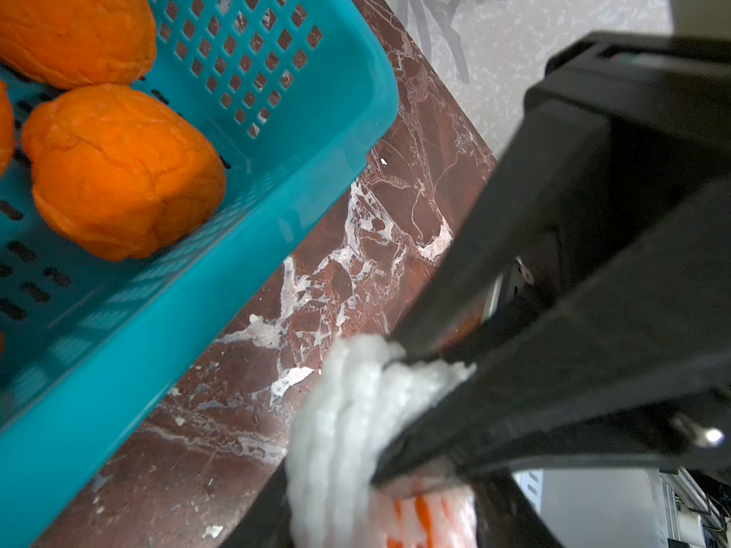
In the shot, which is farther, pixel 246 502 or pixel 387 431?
pixel 246 502

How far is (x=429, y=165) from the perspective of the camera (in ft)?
1.116

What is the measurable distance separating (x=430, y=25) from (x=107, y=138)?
470mm

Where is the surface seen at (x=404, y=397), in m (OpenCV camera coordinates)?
(0.009, 0.025, 0.067)

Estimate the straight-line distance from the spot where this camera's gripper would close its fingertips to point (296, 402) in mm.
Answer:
114

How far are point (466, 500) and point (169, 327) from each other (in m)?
0.078

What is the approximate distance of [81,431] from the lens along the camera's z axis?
0.067m

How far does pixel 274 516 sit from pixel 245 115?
7.82 inches

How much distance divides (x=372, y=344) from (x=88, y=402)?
0.059 m

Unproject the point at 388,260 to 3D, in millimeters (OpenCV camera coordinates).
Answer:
(21, -11, 268)

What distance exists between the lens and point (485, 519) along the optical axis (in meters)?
0.059

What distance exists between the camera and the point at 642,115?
0.053 metres

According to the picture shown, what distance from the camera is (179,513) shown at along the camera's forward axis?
0.500ft

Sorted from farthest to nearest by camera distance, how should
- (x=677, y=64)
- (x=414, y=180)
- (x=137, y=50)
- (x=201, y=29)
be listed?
1. (x=414, y=180)
2. (x=201, y=29)
3. (x=137, y=50)
4. (x=677, y=64)

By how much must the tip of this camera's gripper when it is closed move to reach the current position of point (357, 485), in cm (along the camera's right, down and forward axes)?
(-1.0, -1.0, -3.3)

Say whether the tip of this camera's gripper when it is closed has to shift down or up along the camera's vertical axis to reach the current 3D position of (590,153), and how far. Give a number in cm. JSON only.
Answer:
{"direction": "up", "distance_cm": 7.4}

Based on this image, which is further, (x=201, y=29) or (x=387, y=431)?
(x=201, y=29)

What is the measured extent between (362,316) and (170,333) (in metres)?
0.166

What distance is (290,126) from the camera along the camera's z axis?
0.612ft

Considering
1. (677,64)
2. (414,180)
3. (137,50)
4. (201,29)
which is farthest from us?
(414,180)

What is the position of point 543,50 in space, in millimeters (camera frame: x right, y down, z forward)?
(243, -285, 394)

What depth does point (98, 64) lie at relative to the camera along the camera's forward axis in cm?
14.3

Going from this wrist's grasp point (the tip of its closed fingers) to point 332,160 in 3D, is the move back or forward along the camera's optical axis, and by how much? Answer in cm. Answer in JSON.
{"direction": "forward", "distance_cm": 2.7}

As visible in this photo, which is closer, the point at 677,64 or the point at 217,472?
the point at 677,64

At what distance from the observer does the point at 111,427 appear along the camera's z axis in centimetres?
6.9

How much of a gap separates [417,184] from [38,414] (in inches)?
11.93

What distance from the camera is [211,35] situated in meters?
0.175
